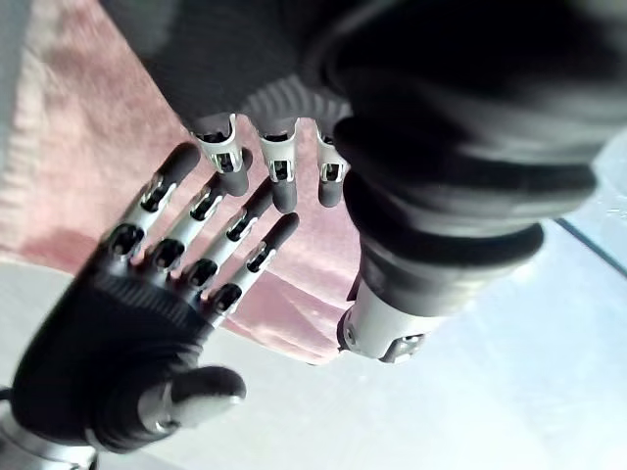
Not the pixel distance, the real one: how far is the point at (122, 328) from the point at (342, 445)?
About 59.7 cm.

Tell which is farther away: the point at (32, 404) or the point at (342, 445).
The point at (342, 445).

Guess how far the point at (227, 85) is from the lens.
About 7.1 cm.

Camera-to-point at (148, 282) range?
About 14.1 cm.

Find the distance between the point at (227, 85) and the point at (78, 413).
About 13.7 cm.

Find the distance between the point at (122, 328) and the camera.
About 13.1 cm.

